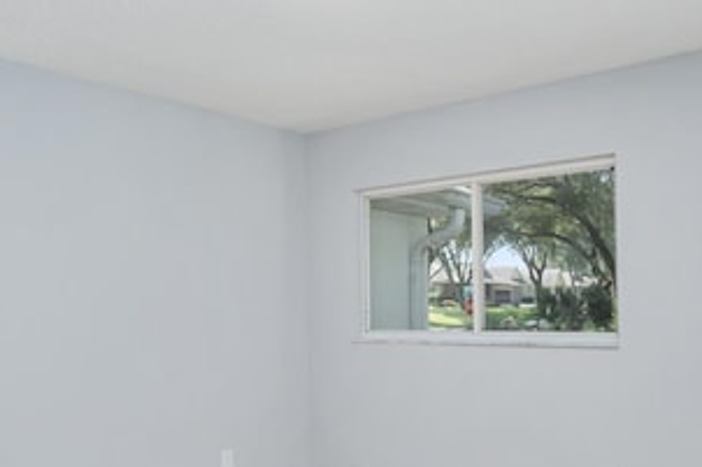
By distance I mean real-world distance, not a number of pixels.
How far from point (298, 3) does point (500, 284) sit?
77.4 inches

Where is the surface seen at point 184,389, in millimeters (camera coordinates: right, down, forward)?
(-920, 886, 4157)

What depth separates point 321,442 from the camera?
475 centimetres

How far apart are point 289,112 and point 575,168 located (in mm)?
1734

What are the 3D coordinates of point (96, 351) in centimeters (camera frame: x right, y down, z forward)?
(-127, 61, 381)

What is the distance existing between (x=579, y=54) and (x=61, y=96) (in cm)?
250

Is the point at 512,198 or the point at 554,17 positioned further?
the point at 512,198

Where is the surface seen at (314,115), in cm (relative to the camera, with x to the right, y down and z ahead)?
(-20, -70, 457)

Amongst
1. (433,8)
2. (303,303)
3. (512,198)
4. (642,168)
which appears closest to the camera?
(433,8)

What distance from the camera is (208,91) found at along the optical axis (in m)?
4.13

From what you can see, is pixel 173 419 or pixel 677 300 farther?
pixel 173 419

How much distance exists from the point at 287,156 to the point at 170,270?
119cm

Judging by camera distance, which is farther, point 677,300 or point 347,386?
point 347,386

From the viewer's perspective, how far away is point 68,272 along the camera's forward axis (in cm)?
375

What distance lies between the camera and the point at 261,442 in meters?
4.51

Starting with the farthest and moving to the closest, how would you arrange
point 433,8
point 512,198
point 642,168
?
point 512,198 > point 642,168 > point 433,8

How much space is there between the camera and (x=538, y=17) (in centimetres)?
300

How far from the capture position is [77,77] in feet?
12.7

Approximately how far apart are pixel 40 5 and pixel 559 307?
273 cm

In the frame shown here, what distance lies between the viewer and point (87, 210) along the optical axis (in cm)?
386

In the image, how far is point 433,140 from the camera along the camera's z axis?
172 inches

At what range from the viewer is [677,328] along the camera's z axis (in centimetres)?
327

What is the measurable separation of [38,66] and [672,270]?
3.15m
